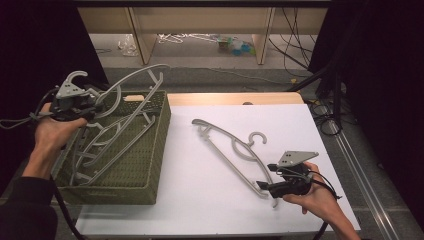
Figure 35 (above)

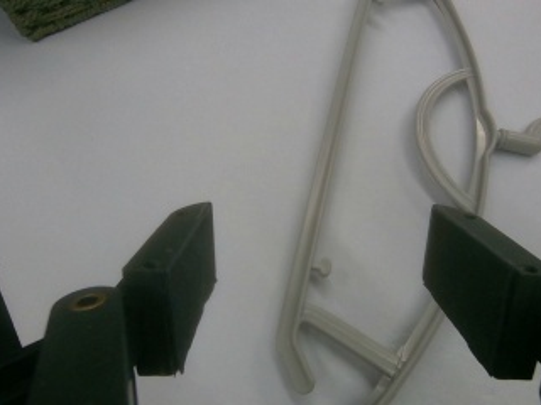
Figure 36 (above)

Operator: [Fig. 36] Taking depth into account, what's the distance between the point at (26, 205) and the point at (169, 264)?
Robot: I'd say 20.9 centimetres.
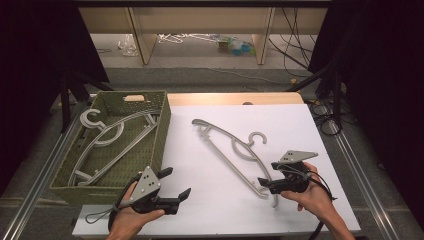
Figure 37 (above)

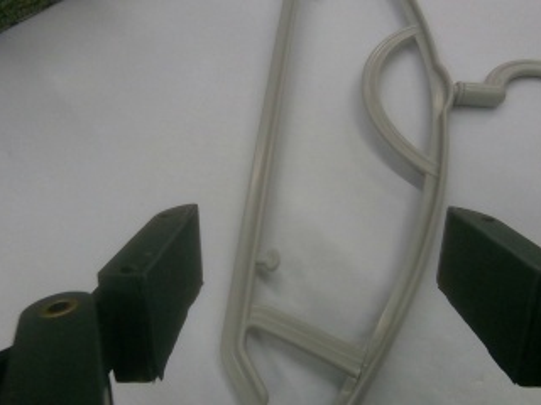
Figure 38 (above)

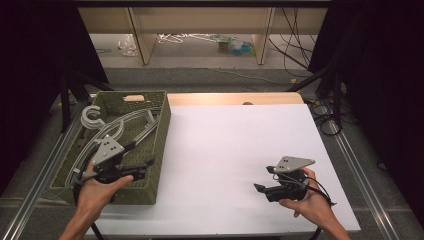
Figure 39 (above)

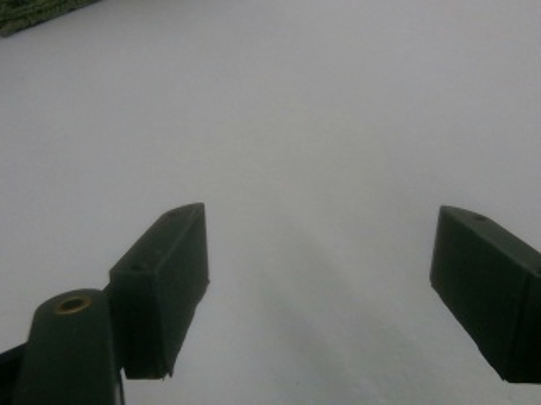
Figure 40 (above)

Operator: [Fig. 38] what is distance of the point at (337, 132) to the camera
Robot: I'd say 21.0 centimetres.
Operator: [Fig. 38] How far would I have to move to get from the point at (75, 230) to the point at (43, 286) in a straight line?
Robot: Roughly 3.1 centimetres in a straight line.
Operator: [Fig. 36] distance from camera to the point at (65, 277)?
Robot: I'd say 20.8 centimetres.
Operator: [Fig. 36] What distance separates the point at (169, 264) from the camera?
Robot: 7.1 centimetres or so.
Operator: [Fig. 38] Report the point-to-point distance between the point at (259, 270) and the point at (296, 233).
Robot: The distance is about 2.6 centimetres.
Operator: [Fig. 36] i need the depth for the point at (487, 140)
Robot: Roughly 22.8 centimetres.
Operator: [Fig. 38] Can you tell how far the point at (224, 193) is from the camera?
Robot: I'd estimate 19.9 centimetres.
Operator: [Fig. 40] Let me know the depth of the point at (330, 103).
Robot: Estimated at 24.5 centimetres.
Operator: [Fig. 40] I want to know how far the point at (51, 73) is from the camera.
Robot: Depth: 26.9 centimetres.
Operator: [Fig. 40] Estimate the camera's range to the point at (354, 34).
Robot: About 28.3 centimetres.
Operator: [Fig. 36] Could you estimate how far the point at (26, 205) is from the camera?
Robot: It's about 23.3 centimetres away.
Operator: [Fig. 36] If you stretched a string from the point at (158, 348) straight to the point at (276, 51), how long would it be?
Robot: I get 26.4 centimetres.
